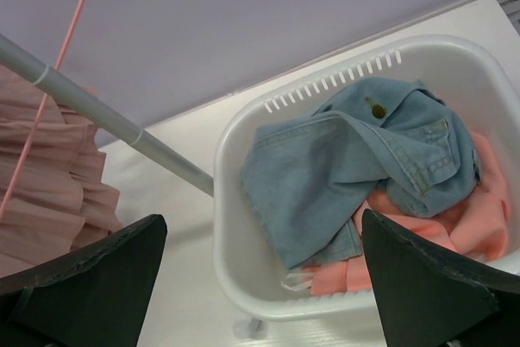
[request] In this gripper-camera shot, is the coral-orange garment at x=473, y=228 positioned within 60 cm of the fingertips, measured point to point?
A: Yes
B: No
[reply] A
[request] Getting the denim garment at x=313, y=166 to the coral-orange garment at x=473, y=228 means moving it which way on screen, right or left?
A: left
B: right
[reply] B
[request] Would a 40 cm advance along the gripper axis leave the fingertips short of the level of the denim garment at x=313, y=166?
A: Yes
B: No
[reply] B
